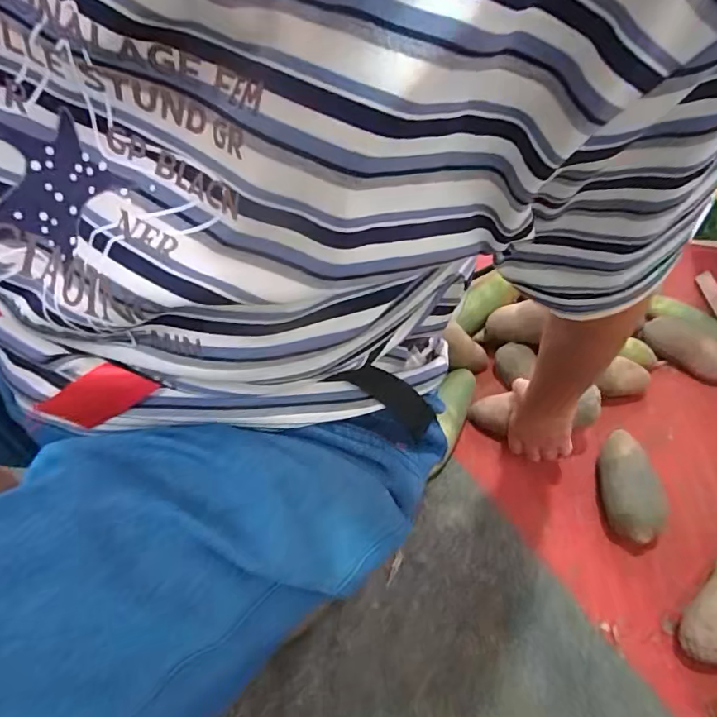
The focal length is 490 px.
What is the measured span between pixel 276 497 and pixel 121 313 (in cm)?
10.7

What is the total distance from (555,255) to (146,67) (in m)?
0.188

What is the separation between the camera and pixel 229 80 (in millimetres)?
160

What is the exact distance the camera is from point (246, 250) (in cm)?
17.4

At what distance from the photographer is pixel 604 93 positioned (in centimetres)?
14.5

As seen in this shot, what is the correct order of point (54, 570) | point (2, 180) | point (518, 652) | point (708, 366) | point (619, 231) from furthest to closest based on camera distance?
1. point (708, 366)
2. point (518, 652)
3. point (619, 231)
4. point (2, 180)
5. point (54, 570)

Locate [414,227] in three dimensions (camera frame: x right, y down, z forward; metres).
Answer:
(0.022, -0.049, 0.181)

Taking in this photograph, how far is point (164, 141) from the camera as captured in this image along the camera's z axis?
177mm

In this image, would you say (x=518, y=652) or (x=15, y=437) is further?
(x=518, y=652)

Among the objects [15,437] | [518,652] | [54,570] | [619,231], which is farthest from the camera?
[518,652]

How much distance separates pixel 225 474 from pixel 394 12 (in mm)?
191

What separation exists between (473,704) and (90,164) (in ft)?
1.829

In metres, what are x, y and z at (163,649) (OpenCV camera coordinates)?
(-0.074, 0.112, 0.192)

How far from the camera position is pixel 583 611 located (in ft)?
1.767

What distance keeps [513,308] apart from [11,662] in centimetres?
66.6

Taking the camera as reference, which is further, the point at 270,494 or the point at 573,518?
the point at 573,518

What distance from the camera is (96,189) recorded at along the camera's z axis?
0.190 m

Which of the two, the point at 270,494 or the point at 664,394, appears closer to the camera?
the point at 270,494

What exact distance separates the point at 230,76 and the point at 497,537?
1.871 feet

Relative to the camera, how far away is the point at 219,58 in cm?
15.8

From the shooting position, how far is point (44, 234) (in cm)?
20.1

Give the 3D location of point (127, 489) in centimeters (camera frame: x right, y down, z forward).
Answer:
(-9.1, 5.2, 20.0)

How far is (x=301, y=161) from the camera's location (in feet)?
0.496
